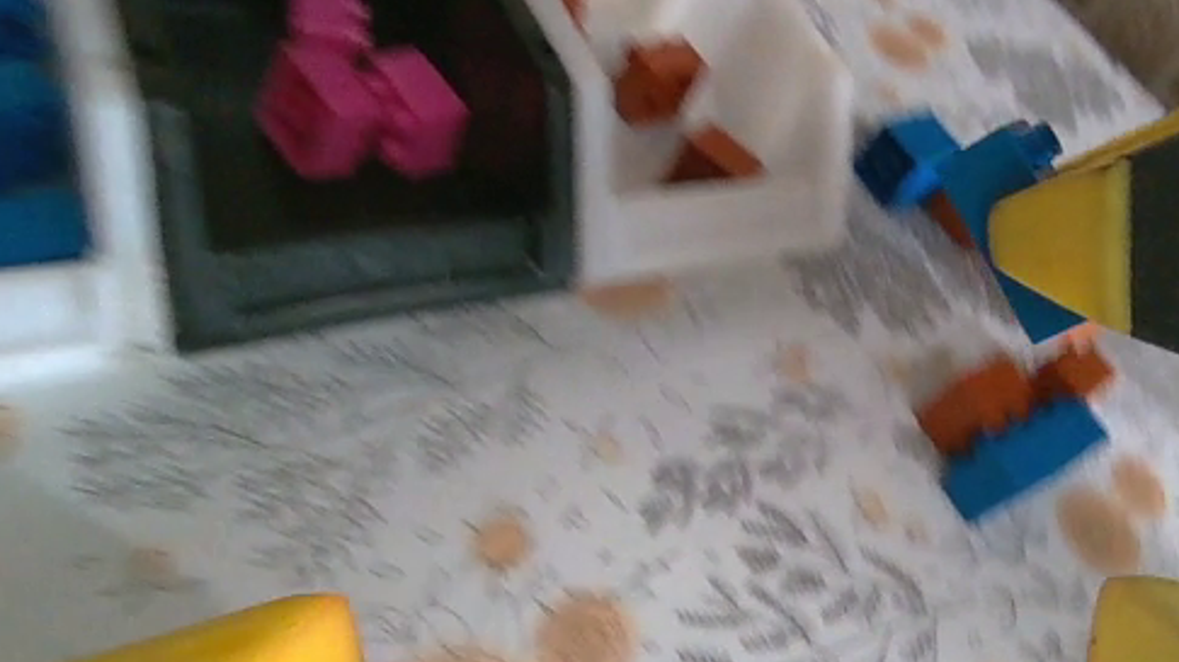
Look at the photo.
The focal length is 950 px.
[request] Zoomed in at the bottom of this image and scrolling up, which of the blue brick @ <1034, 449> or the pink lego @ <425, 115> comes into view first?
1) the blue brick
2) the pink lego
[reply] 1
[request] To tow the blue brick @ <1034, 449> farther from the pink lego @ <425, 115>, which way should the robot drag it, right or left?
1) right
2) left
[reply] 1
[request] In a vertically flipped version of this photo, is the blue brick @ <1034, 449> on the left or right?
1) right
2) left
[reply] 1
